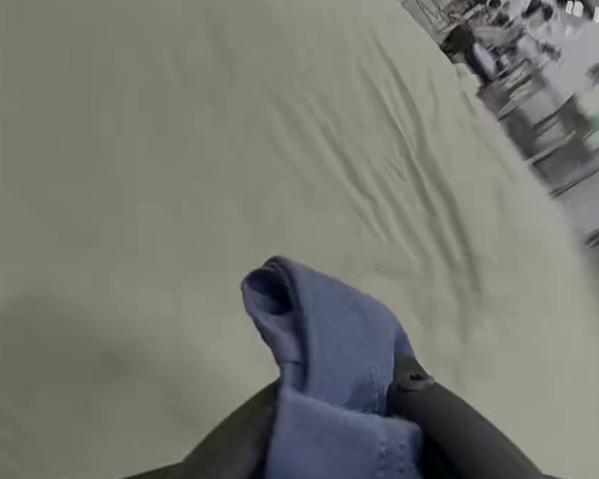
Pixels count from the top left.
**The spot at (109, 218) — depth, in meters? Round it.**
0.19 meters

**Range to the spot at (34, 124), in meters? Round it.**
0.18 meters

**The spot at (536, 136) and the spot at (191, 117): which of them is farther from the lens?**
the spot at (536, 136)

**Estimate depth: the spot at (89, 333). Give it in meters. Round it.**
0.16 meters

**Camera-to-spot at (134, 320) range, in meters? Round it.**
0.18 meters

